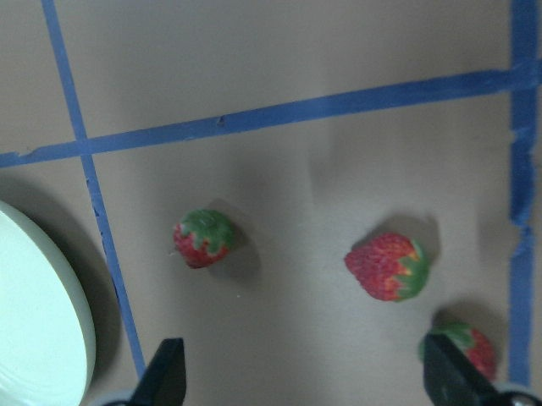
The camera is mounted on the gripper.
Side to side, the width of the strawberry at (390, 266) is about 30 millimeters.
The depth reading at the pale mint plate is 302 millimeters.
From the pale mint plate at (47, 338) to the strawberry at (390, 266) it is 272 millimeters.
